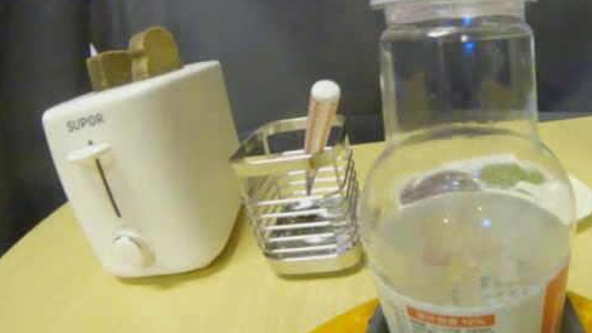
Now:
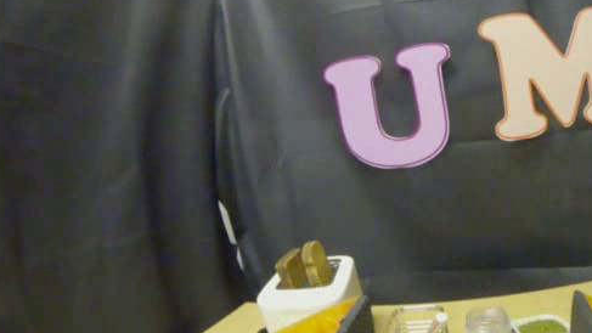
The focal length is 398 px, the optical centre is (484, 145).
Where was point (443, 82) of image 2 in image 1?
out of view
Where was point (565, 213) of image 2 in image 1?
hidden
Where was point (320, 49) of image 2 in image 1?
out of view
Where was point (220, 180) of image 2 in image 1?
[93, 20]
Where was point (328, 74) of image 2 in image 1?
out of view
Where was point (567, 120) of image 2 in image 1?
out of view
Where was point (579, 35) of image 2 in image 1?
out of view
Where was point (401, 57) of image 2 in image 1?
out of view
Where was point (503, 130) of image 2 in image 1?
out of view
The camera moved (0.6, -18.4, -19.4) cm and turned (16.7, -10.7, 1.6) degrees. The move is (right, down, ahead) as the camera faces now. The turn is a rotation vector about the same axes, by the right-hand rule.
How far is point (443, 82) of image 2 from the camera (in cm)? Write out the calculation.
In image 1: out of view, so can't triangulate
Depth ≈ 85.3 cm
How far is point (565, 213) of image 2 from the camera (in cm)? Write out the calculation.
In image 1: hidden, so can't triangulate
Depth ≈ 84.2 cm
